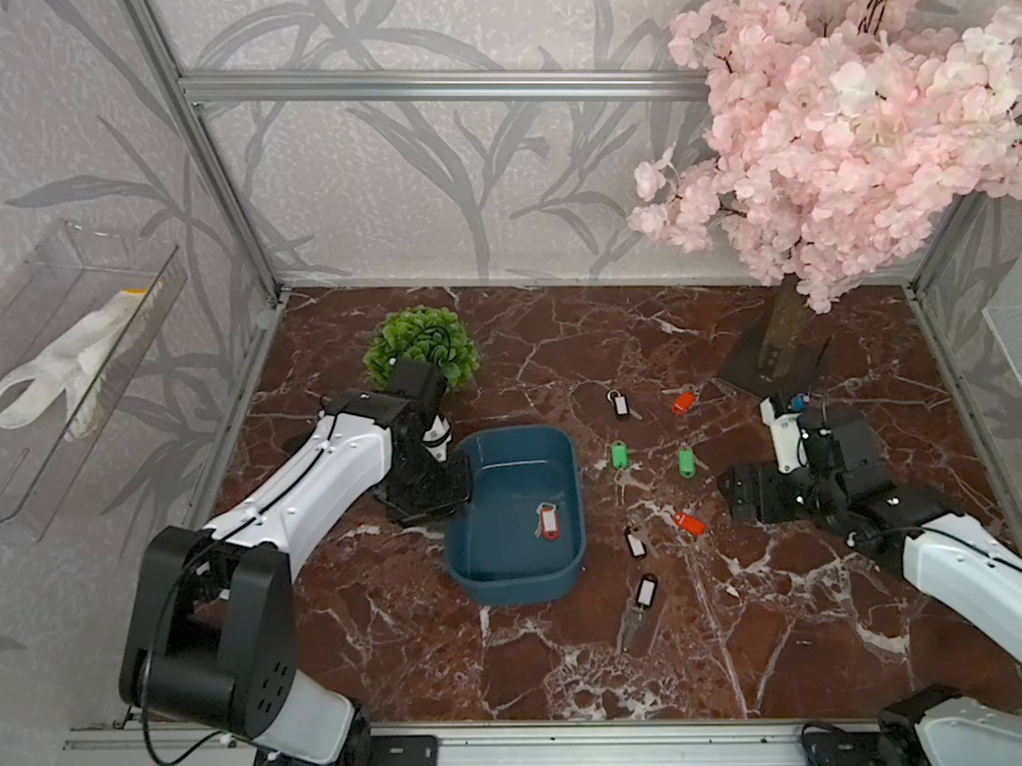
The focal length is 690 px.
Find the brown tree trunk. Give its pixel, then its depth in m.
(775, 357), 1.054 m
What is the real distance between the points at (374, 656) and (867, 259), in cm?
74.6
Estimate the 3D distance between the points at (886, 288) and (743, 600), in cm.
68.1
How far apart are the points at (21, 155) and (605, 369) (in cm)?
78.7
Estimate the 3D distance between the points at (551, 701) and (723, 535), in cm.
30.9
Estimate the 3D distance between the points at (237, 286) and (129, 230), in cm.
28.9
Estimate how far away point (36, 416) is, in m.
0.665
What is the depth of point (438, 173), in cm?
109.9
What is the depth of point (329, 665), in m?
0.827
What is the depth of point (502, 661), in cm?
83.1
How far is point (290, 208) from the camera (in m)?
1.151
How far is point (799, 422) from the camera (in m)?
0.692
